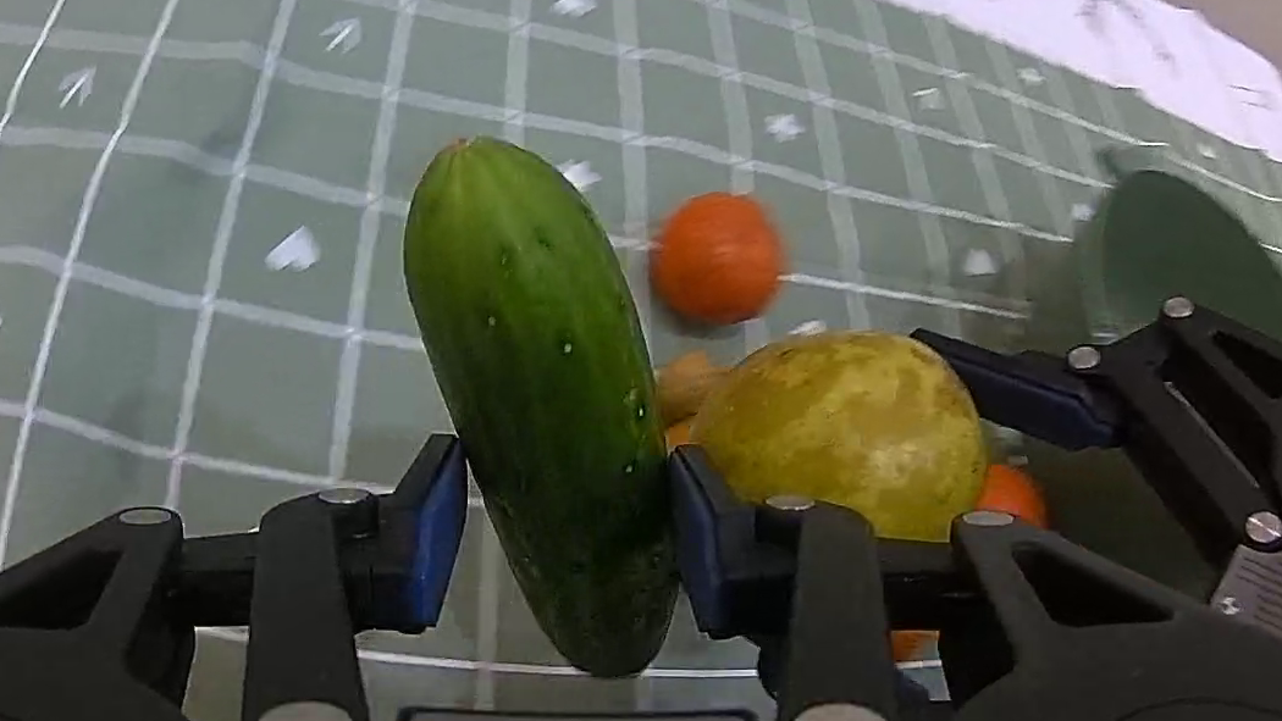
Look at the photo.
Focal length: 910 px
With y measured upward from the image's bottom edge, which of the cucumber at column 520, row 297 or the yellow-green fruit at column 866, row 423 comes first when sorting by y descending? Format: JSON -> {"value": "the cucumber"}
Is the strip of image to the left of the yellow-green fruit at column 866, row 423 narrower than the strip to its right? Format: JSON -> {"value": "no"}
To shift the view from the cucumber at column 520, row 297 toward the smooth round orange at column 717, row 253, should the camera pan left or right? Format: JSON -> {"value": "right"}
Swinging the camera right or left would put the yellow-green fruit at column 866, row 423 closer to the centre of view. Which is it? Format: JSON -> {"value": "right"}
If the photo is rotated 180 degrees, on which side of the smooth round orange at column 717, row 253 does the cucumber at column 520, row 297 appear, right or left? Format: JSON -> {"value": "right"}
